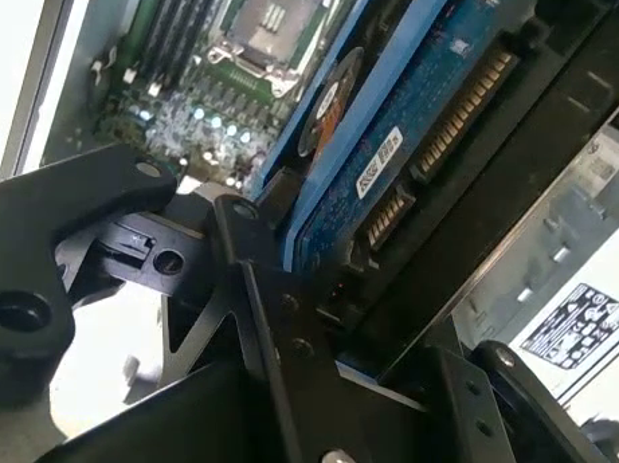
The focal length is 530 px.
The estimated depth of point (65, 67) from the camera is 28 cm.
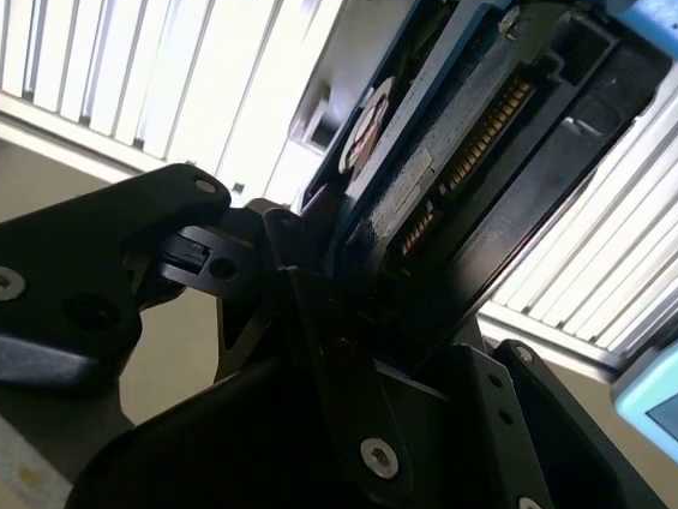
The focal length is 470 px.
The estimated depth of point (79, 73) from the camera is 33 cm.
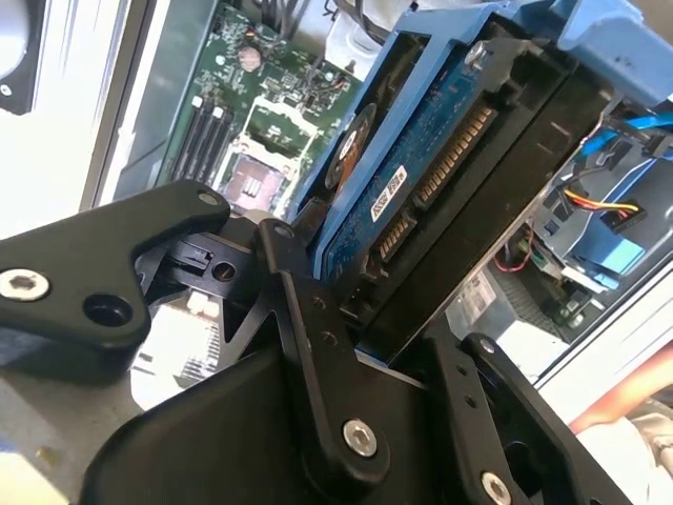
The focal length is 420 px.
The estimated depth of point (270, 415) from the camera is 7 cm.
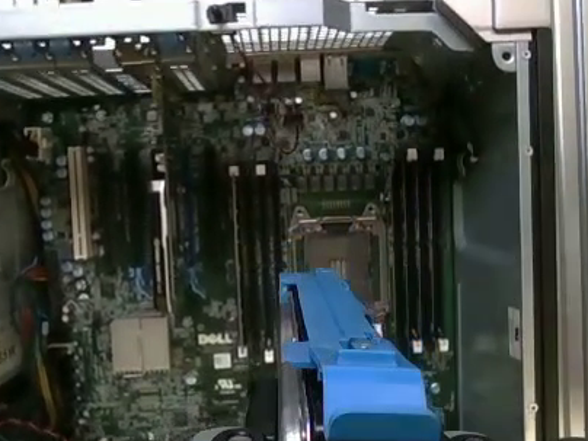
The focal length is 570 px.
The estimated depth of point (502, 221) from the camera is 35 cm.
